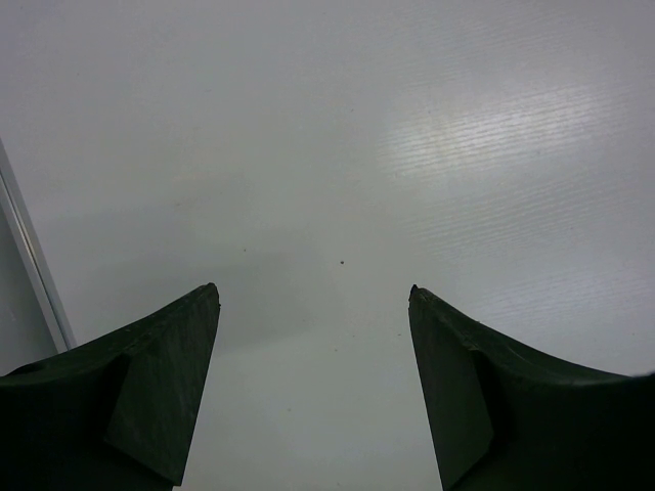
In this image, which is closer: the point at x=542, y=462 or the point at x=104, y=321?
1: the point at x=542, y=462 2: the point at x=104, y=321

1: the point at x=542, y=462

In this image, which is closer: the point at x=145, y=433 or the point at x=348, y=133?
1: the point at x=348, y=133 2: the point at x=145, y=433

2: the point at x=145, y=433

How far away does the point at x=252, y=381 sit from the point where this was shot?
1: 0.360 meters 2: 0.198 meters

1: 0.360 meters

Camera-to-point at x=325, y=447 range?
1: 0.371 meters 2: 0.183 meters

1: 0.371 meters

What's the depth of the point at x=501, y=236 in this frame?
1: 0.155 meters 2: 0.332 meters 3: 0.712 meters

2: 0.332 meters

